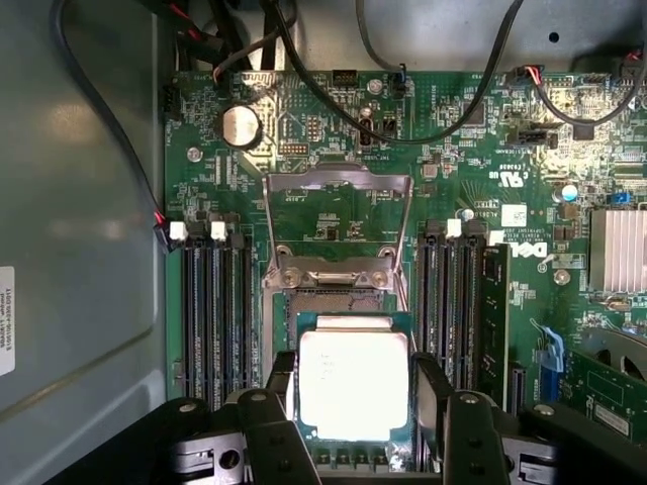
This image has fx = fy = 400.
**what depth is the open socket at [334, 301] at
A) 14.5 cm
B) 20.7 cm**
B) 20.7 cm

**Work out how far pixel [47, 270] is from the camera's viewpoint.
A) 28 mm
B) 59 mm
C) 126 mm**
C) 126 mm

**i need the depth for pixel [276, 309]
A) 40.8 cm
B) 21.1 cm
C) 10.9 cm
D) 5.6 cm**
B) 21.1 cm

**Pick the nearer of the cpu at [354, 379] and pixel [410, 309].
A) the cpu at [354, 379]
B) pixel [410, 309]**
A) the cpu at [354, 379]

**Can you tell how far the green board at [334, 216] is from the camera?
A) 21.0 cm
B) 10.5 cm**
A) 21.0 cm

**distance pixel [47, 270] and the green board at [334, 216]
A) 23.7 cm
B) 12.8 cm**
B) 12.8 cm

